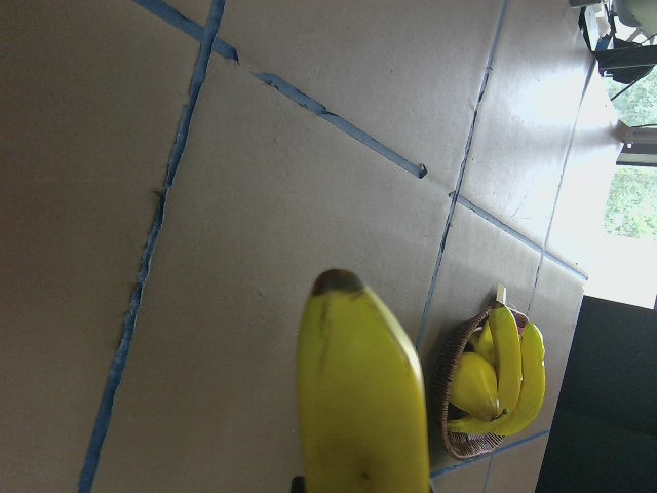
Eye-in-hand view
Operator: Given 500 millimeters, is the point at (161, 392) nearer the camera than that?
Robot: Yes.
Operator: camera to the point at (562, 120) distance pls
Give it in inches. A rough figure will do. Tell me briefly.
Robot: The camera is separated from the point at (562, 120) by 35 inches.
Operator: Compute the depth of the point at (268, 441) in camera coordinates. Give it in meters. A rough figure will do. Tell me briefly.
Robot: The point at (268, 441) lies at roughly 0.43 meters from the camera.
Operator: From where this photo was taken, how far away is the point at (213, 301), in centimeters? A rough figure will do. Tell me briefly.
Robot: The camera sees the point at (213, 301) at a depth of 36 centimeters.
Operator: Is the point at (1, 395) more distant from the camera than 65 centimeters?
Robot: No.
